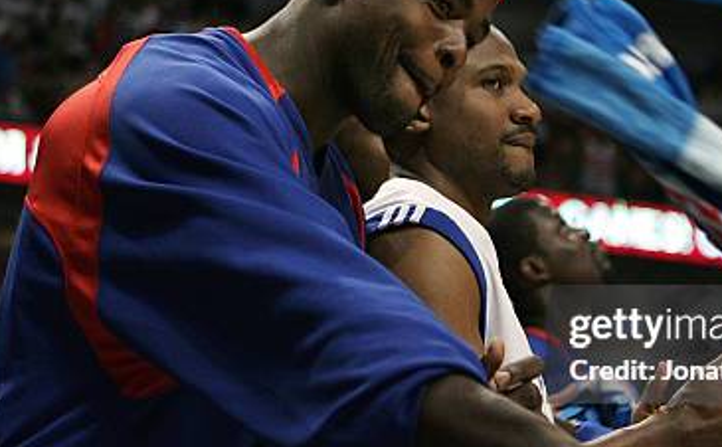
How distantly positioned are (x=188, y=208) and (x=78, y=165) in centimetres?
33

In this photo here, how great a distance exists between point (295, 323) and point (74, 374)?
0.65 m

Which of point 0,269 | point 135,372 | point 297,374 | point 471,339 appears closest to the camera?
point 297,374

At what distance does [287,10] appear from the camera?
396cm

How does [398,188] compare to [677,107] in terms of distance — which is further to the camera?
[398,188]

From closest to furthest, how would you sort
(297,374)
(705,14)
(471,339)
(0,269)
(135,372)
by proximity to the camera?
(297,374), (135,372), (471,339), (0,269), (705,14)

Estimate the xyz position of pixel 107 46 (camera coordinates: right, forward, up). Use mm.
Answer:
(-2284, 30183, 1597)

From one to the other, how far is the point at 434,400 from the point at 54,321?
35.4 inches

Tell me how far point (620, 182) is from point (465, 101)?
26.2 meters

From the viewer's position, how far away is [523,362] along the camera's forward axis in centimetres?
367

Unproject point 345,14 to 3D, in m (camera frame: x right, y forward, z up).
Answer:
(-0.02, 3.77, 0.24)

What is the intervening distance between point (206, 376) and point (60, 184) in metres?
0.48

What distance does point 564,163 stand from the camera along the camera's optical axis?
103ft

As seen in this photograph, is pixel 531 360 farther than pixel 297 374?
Yes

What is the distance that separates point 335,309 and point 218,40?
1041 millimetres

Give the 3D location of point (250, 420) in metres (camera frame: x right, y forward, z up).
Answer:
(-0.09, 2.81, -0.17)

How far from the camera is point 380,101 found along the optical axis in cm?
373

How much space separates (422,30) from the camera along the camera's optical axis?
3.66m

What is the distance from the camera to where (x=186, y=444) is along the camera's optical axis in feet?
10.9

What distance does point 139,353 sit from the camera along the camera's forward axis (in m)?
3.02

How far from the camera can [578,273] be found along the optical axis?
25.8ft

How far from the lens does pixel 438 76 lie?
3690 millimetres

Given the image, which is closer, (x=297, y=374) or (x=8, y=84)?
(x=297, y=374)
